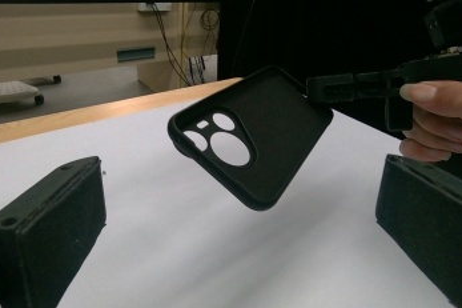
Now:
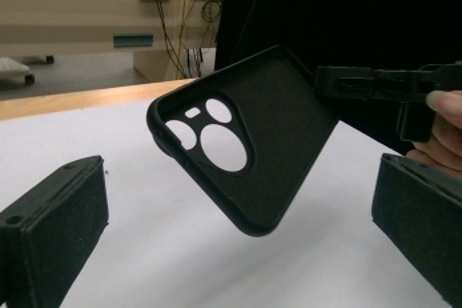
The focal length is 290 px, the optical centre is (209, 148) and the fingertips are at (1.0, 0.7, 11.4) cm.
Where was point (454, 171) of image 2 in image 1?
[440, 151]
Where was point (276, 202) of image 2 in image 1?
[276, 184]
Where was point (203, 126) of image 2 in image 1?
[211, 133]
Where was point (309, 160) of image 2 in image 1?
[303, 154]
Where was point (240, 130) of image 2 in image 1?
[243, 135]
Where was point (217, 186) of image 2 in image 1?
[227, 175]
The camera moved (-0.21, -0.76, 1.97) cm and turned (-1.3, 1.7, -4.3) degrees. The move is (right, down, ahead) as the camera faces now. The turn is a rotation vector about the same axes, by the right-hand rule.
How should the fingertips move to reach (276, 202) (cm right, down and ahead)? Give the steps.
Match in image 1: (276, 184)
Lens distortion: small
Corrected for the turn = (276, 184) rotated by (1.3, -1.7, 4.3) degrees = (264, 182)
Disparity in y = 182 - 202 = -20 px
Pixels from centre = 182 - 148 = 34 px
Depth = (focal length * move down - pixels from centre * move ahead) / disparity = (290 * (-0.76) - 34 * 1.97) / (-20) = (-220.4 - 66.98) / (-20) = -287.38 / (-20) = 14.4 cm
Right of the camera = (x - centre x) * depth / focal length = (276 - 209) * 14.4 / 290 = 3.3 cm
Down from the camera = (y - centre y) * depth / focal length = (202 - 148) * 14.4 / 290 = 2.7 cm
Offset = (right, down, depth) - fingertips = (3.3, 2.7, 14.4) - (1.0, 0.7, 11.4) = (2.3, 2.0, 3.0) cm
Between the fingers? no
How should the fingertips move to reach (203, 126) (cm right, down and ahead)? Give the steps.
Match in image 1: (211, 133)
Lens distortion: small
Corrected for the turn = (211, 133) rotated by (1.3, -1.7, 4.3) degrees = (204, 126)
Disparity in x = 204 - 203 = 1 px, too small to triangulate
Depth by eye ≈ 15.3 cm
Right of the camera = (x - centre x) * depth / focal length = (203 - 209) * 15.3 / 290 = -0.3 cm
Down from the camera = (y - centre y) * depth / focal length = (126 - 148) * 15.3 / 290 = -1.2 cm
Offset = (right, down, depth) - fingertips = (-0.3, -1.2, 15.3) - (1.0, 0.7, 11.4) = (-1.3, -1.9, 3.9) cm
Between the fingers? no
